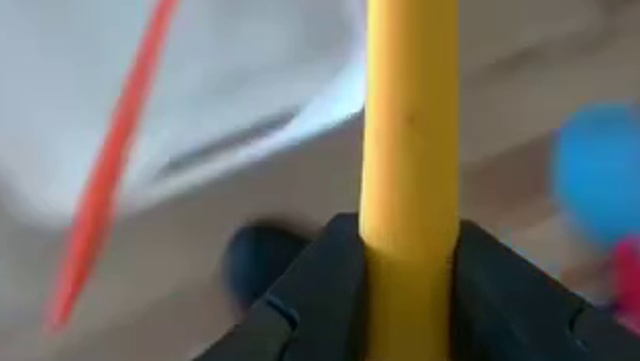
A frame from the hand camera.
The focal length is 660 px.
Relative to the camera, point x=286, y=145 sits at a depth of 12 in.
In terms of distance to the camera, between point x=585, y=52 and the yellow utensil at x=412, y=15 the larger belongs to point x=585, y=52.
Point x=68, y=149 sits 12 in from the camera.
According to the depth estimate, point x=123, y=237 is 13 in from the camera.
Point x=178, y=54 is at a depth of 11 in.
